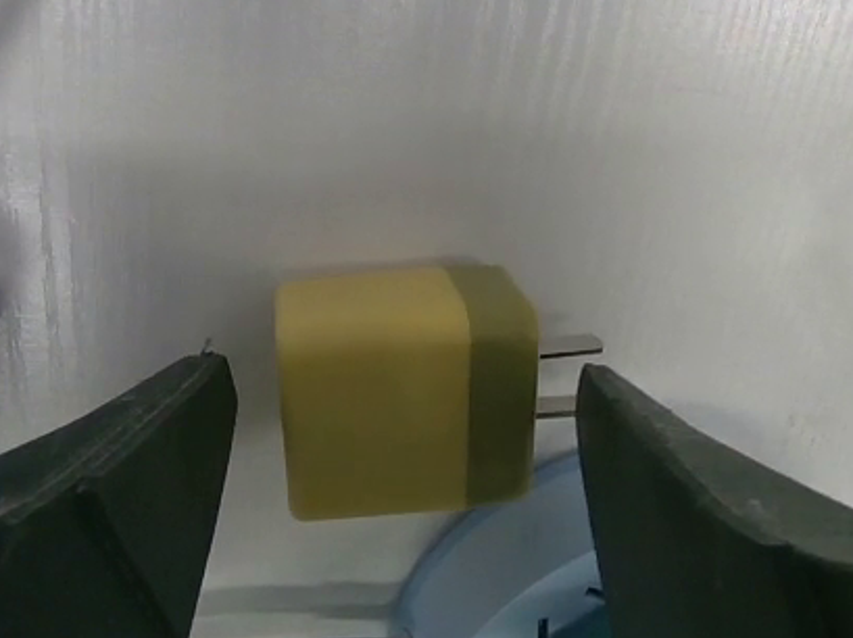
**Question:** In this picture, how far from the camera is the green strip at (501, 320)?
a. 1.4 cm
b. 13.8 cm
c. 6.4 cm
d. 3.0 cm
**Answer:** b.

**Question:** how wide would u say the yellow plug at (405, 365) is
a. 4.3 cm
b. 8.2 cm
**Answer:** a.

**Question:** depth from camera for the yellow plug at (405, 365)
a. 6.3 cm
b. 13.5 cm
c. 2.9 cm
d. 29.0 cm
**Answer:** b.

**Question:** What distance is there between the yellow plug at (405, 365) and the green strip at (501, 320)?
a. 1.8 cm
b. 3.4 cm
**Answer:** a.

